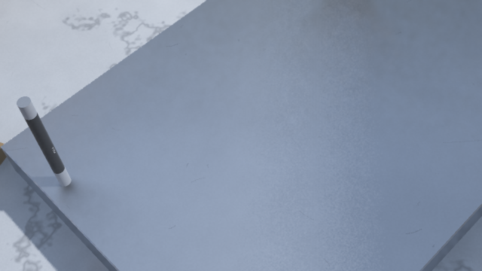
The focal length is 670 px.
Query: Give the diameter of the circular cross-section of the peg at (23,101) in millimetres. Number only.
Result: 5
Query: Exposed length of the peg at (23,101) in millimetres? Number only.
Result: 51
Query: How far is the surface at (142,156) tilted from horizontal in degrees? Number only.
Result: 0
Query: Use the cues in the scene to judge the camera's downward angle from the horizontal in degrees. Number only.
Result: 55
